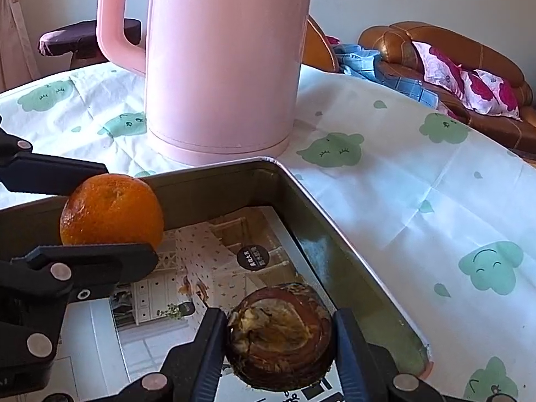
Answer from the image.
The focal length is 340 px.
is the dark brown wrinkled fruit at <280, 339> less than 5 centimetres across
Format: JSON
=> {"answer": true}
Which way in the image, up or down, should the robot move the orange at <112, 207> to put it at the cloth at <524, 297>? Format: JSON
=> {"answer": "down"}
The cloth at <524, 297> stays put; to reach it, must the orange at <112, 207> move farther from the camera or closer to it? Format: JSON
=> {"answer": "farther"}
Relative to the dark brown wrinkled fruit at <280, 339>, is the cloth at <524, 297> on the left or the right in the image? Format: JSON
=> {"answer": "right"}
Which direction, right or left, would a robot push the cloth at <524, 297> to get it to the orange at <112, 207>? Format: JSON
=> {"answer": "left"}
Tell me whether the orange at <112, 207> needs to go down or up in the image to reach the dark brown wrinkled fruit at <280, 339>. Format: JSON
=> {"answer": "down"}
Would a robot that picked up the dark brown wrinkled fruit at <280, 339> and carried it to the cloth at <524, 297> need to move it farther from the camera or closer to the camera? Format: JSON
=> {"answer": "farther"}
